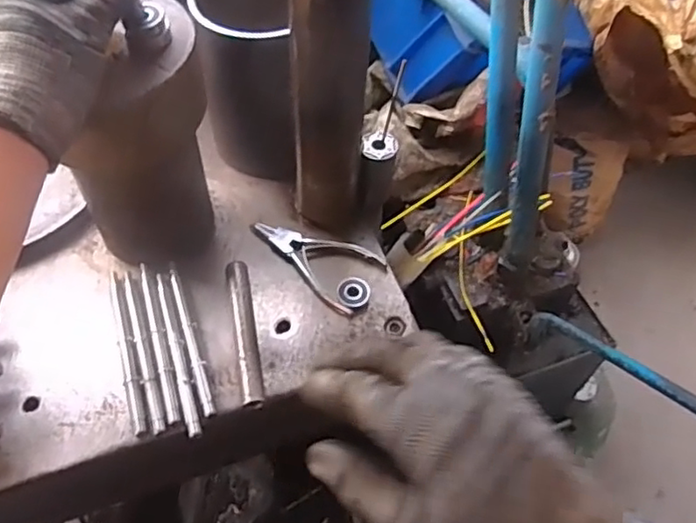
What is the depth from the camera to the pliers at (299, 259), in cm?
62.5
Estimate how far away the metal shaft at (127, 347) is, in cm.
56.5
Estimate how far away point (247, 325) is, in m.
0.562
